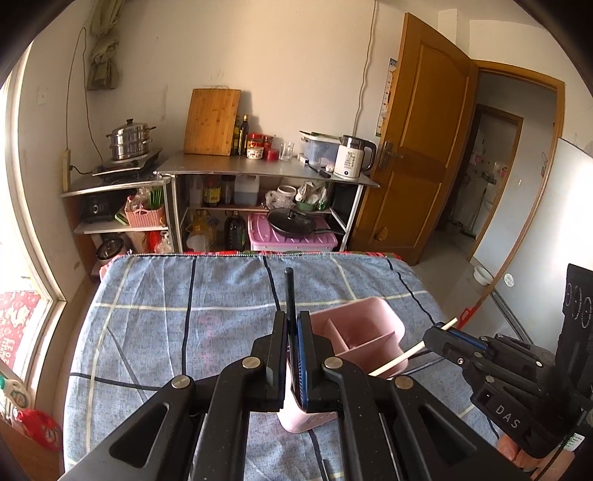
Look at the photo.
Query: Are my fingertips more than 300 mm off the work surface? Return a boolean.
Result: false
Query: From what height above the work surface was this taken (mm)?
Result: 324
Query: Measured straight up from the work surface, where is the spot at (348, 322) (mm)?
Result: 109
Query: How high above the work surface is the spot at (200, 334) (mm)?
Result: 0
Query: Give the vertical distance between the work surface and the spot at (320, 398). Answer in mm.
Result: 249
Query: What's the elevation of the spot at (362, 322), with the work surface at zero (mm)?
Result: 102
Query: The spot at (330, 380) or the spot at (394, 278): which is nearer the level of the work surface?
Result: spot at (394, 278)
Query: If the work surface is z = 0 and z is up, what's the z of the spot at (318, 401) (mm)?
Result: 248
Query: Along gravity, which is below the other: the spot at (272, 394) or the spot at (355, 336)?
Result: spot at (355, 336)
